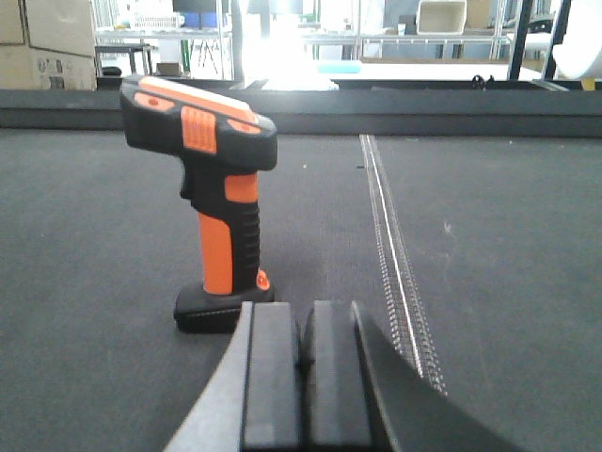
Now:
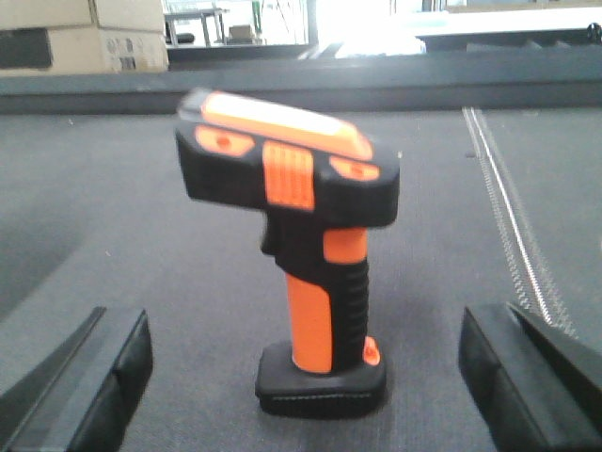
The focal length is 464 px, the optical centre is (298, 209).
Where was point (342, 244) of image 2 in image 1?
[239, 187]
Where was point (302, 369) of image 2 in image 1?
[210, 293]
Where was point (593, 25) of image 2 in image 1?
[477, 77]
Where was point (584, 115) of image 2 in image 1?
[453, 141]
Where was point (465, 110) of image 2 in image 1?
[361, 136]
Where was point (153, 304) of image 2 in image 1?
[86, 269]
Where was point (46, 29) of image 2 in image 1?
out of view
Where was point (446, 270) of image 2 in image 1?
[330, 242]
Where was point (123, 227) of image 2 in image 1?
[55, 215]
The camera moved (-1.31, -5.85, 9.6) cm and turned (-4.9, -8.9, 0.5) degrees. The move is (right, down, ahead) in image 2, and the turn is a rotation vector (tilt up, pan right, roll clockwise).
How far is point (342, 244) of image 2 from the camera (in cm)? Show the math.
Same point in image 1: (239, 187)
Lens distortion: small
Corrected for the turn = (239, 187) rotated by (4.9, 8.9, -0.5) degrees = (311, 147)
Shift in y = 147 - 244 = -97 px
Pixels from centre = 147 - 209 = -62 px
Depth = (focal length * move down - pixels from centre * move ahead) / shift = (464 * (-5.85) - (-62) * 9.6) / (-97) = (-2714.4 - (-595.2)) / (-97) = -2119.2 / (-97) = 21.8 cm
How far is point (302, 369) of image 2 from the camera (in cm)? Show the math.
Same point in image 1: (210, 293)
Lens distortion: small
Corrected for the turn = (210, 293) rotated by (4.9, 8.9, -0.5) degrees = (284, 252)
Shift in y = 252 - 369 = -117 px
Pixels from centre = 252 - 209 = 43 px
Depth = (focal length * move down - pixels from centre * move ahead) / shift = (464 * (-5.85) - 43 * 9.6) / (-117) = (-2714.4 - 412.8) / (-117) = -3127.2 / (-117) = 26.7 cm
